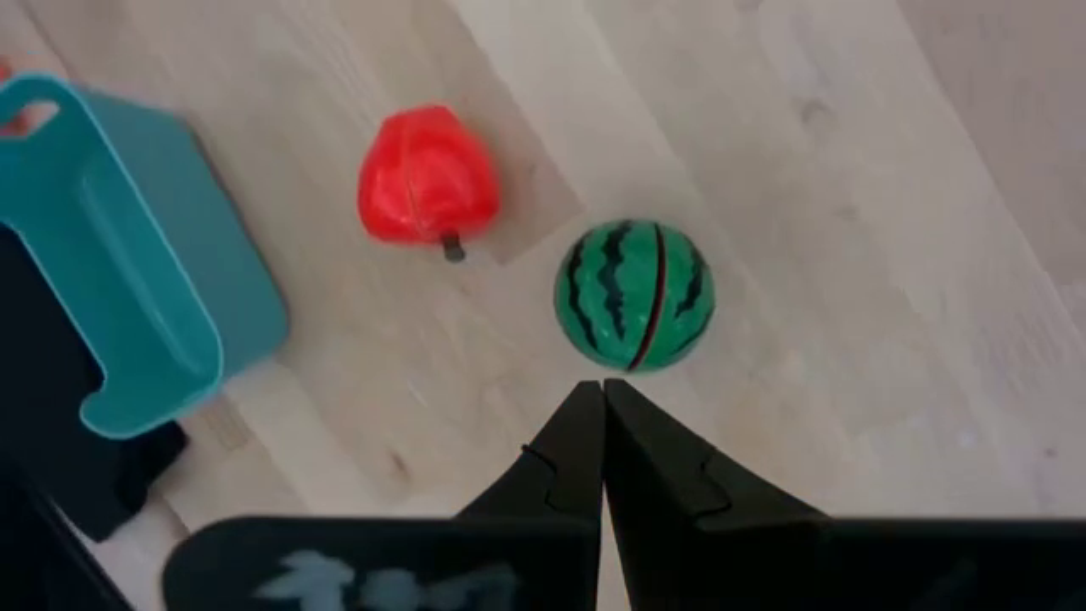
<question>After turning this image a quarter turn clockwise, is the dark green striped ball above or below the red fruit at pixel (428,184)? Return JSON.</question>
<answer>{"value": "below"}</answer>
<question>Would it be a mistake to describe the red fruit at pixel (428,184) as being to the right of the dark green striped ball in this photo? Return JSON.</question>
<answer>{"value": "yes"}</answer>
<question>If you convert top-origin pixel y to y-up coordinates using y' = height - y, which has the larger y', the red fruit at pixel (428,184) or the dark green striped ball? Return JSON.</question>
<answer>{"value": "the red fruit"}</answer>
